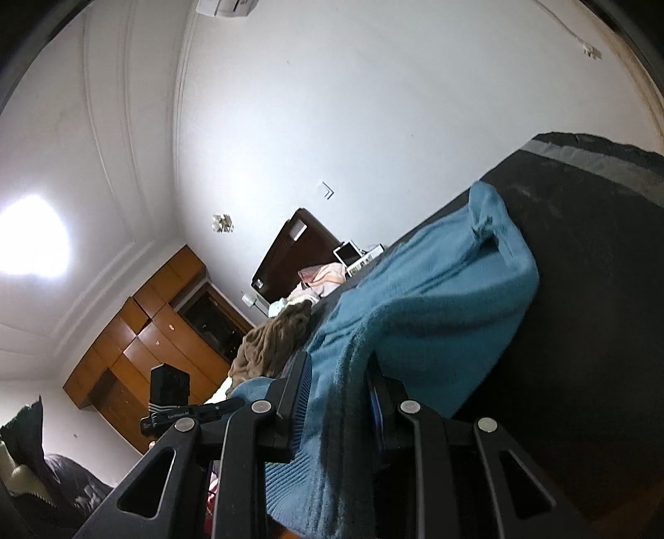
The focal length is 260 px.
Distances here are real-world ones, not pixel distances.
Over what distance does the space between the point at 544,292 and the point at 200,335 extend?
444.2 cm

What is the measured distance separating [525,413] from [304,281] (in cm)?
196.0

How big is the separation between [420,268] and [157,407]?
1.464 feet

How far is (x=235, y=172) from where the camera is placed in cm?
175.5

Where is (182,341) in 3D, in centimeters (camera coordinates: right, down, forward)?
(-237.5, 80.3, 339.7)

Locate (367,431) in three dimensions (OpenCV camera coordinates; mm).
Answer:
(11, 50, 80)

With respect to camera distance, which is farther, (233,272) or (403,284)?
(233,272)

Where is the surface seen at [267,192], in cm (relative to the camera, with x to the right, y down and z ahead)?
(-48.9, -70.8, 170.7)

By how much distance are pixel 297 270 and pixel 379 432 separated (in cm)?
209.8

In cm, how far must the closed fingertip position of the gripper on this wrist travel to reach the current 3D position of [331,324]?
37.0

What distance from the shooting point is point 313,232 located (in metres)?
1.681

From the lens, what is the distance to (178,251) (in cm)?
374.8

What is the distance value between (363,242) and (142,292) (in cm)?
373.4

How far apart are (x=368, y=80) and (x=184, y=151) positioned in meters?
2.061

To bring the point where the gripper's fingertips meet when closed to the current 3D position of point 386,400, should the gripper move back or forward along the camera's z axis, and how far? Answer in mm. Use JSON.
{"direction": "back", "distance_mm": 48}

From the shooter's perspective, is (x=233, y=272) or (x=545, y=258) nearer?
(x=545, y=258)

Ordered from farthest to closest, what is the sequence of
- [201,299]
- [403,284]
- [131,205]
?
[201,299] → [131,205] → [403,284]

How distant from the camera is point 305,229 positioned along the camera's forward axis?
1.700 m

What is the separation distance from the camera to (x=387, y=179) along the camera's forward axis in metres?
1.129

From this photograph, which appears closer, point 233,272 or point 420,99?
point 420,99

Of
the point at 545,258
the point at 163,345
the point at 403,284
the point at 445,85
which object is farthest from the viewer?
the point at 163,345

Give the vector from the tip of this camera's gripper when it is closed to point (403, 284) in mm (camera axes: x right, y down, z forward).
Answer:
(99, -45, 240)

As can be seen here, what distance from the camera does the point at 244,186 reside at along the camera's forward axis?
1.821 metres

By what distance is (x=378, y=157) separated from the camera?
1.064 meters

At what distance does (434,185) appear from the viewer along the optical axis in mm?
1004

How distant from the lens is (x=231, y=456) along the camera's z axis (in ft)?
0.176

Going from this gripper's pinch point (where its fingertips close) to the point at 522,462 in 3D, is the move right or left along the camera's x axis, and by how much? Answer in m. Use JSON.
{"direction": "right", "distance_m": 0.052}
